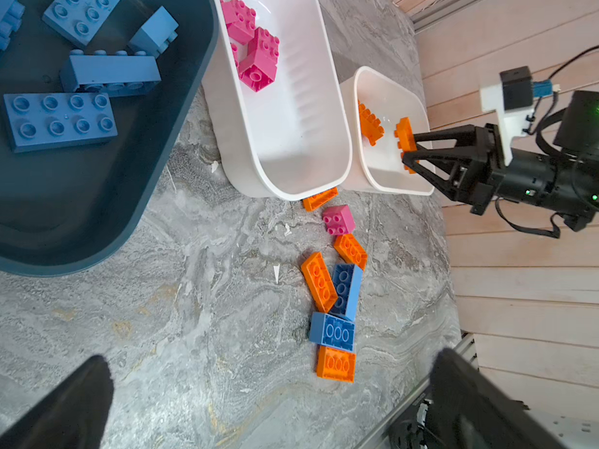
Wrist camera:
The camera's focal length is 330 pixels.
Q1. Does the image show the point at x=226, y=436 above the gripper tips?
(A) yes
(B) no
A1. (B) no

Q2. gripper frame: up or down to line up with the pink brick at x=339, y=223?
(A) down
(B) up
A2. (A) down

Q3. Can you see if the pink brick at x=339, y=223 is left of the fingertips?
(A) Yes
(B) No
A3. (B) No

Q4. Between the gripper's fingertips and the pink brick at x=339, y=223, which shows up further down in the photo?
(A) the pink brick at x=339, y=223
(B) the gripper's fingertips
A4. (B) the gripper's fingertips

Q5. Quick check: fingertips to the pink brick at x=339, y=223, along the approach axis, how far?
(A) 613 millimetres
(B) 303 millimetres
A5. (B) 303 millimetres

